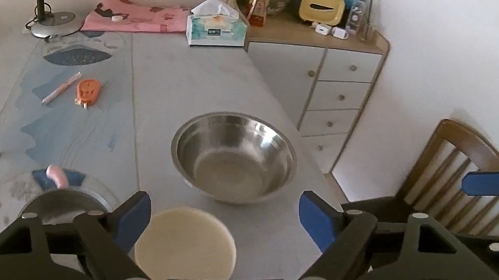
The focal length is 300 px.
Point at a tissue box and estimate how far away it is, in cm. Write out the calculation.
Location: (220, 30)
Edge pixels: (186, 29), (246, 30)
Apparent size = sqrt((246 - 186)**2 + (30 - 29)**2) = 60 px
Physical size ~ 16.9 cm
Depth = focal length * physical size / apparent size = 300 * 16.9 / 60 = 84.5 cm
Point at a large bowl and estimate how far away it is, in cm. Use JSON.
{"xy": [236, 158], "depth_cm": 50.6}
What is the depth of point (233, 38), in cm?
84.1
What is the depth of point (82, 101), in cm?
55.0
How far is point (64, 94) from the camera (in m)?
0.58
